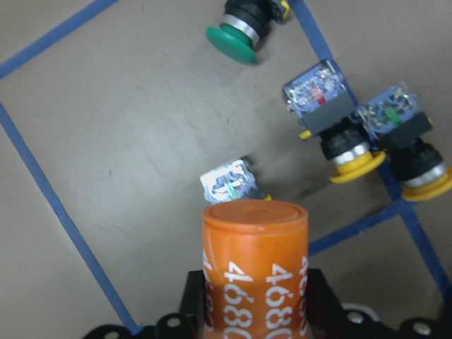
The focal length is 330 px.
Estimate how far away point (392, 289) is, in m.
0.254
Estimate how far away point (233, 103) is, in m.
0.246
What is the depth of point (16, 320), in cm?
28.5
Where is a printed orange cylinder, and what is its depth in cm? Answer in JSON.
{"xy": [255, 260], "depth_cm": 12.5}
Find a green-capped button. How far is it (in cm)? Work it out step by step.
Location: (229, 40)
Edge pixels: (208, 27), (256, 56)
Apparent span = sqrt((256 - 208)^2 + (56 - 27)^2) = 56 px
True span: about 3.6 cm
Distance from the camera = focal length * true span / apparent span = 330 * 3.6 / 56 = 21.2 cm
